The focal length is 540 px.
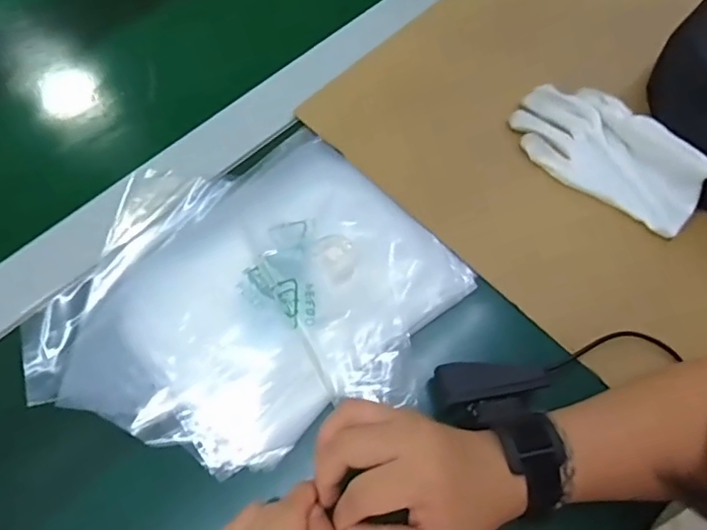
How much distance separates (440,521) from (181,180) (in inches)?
12.61

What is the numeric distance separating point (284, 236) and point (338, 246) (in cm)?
4.3

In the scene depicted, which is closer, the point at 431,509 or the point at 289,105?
the point at 431,509

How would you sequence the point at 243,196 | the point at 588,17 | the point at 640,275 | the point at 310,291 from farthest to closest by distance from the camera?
the point at 588,17, the point at 640,275, the point at 243,196, the point at 310,291

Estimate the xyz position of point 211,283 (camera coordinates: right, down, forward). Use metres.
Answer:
(-0.104, 0.013, 0.394)

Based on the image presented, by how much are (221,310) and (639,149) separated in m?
0.351

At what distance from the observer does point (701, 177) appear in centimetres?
39.3

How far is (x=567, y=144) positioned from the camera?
0.446m

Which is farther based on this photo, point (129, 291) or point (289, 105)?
point (289, 105)

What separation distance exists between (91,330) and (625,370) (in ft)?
1.339

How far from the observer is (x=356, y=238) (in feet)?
1.346

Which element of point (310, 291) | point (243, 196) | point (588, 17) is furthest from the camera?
point (588, 17)

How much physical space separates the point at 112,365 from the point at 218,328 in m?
0.078

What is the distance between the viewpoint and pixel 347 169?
44.0 cm

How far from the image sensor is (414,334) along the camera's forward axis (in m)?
0.384

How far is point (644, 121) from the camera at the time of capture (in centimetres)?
41.9

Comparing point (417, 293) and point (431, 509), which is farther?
point (417, 293)

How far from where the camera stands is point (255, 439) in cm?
35.9

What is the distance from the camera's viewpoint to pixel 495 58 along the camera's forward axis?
2.280ft

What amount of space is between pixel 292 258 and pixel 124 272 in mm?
125

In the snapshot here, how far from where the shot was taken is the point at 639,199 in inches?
16.79

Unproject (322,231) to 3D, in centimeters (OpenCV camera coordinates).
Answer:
(-2.5, -2.6, 41.5)

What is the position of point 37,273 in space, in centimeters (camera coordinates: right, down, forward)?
(-24.8, 0.6, 42.6)
